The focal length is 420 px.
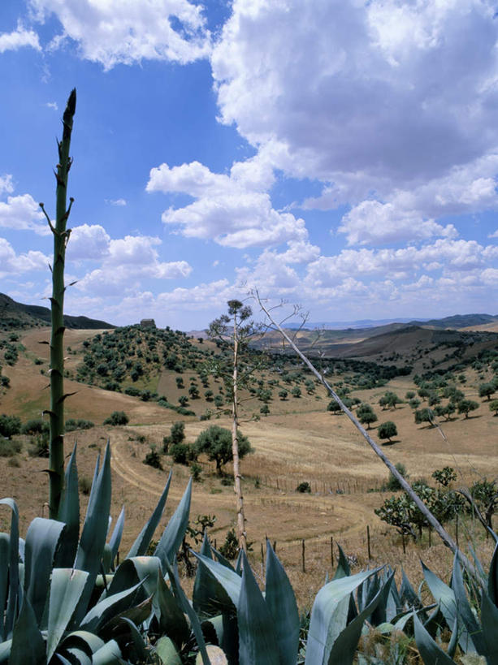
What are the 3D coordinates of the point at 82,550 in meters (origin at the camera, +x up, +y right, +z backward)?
(-1.26, -0.96, -2.39)

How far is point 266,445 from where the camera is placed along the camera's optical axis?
41906mm

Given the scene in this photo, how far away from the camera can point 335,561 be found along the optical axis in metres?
15.1

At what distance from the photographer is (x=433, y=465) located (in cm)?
3516

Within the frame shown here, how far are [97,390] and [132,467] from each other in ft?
122

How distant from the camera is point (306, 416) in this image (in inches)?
2517

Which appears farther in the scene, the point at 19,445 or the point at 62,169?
the point at 19,445

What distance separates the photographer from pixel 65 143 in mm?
2285

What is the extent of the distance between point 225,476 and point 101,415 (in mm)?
26680

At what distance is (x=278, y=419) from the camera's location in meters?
62.2

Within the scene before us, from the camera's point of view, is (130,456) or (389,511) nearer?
(389,511)

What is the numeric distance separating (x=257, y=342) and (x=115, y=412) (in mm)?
45884

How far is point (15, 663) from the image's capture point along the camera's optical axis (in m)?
1.69

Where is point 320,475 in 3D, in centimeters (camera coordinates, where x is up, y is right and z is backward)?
(-1163, 582, -3378)

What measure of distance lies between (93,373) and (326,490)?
193ft

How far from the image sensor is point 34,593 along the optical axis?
85.0 inches

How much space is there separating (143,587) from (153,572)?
0.22m

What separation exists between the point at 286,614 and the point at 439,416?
5579cm

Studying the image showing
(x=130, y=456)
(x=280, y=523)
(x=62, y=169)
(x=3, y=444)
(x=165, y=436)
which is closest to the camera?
(x=62, y=169)

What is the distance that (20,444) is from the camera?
30.2 metres

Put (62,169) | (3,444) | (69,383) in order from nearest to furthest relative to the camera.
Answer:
1. (62,169)
2. (3,444)
3. (69,383)

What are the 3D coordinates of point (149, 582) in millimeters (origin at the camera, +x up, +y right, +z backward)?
(-1415, -565, -2348)

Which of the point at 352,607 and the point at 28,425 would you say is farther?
the point at 28,425
